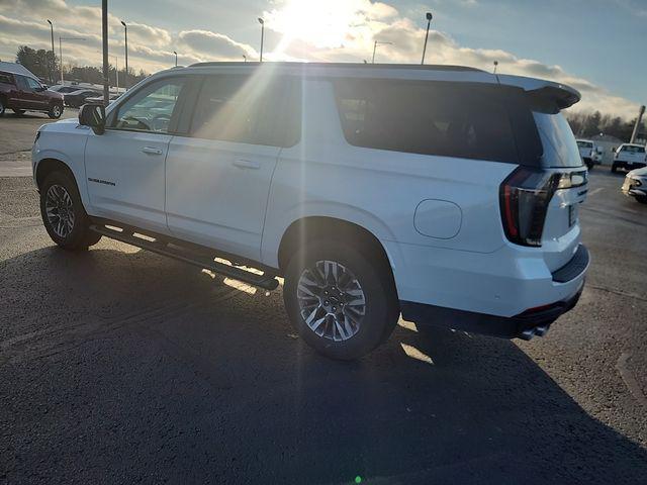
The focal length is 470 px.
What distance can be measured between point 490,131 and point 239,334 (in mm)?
2348

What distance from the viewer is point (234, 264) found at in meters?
4.05

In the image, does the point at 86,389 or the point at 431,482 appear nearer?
the point at 431,482

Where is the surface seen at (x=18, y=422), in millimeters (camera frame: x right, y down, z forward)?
(-1614, 955, 2504)

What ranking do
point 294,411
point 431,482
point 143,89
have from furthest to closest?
point 143,89, point 294,411, point 431,482

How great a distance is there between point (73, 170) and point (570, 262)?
4685 millimetres

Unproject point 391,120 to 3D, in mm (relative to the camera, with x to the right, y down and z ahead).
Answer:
(445, -794, 3082)

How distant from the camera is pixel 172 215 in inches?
164

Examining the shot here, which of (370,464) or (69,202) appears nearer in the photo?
(370,464)

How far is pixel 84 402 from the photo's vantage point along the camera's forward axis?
2.72 m

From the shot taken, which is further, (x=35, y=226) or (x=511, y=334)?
(x=35, y=226)

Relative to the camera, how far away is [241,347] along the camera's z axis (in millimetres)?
3531

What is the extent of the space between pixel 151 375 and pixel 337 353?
1265mm

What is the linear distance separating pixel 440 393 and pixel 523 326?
0.74m

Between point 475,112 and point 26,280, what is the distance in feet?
13.4

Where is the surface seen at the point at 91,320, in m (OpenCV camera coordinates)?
(-1.81, 0.61, 3.69)

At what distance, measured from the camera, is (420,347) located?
3793mm

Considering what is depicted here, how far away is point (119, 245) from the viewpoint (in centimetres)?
577

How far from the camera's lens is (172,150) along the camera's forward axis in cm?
405

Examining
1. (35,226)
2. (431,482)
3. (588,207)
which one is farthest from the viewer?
(588,207)

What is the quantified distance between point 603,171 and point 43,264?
35.0m

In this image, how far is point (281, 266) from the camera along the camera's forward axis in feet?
12.0

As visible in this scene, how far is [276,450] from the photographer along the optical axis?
249 centimetres
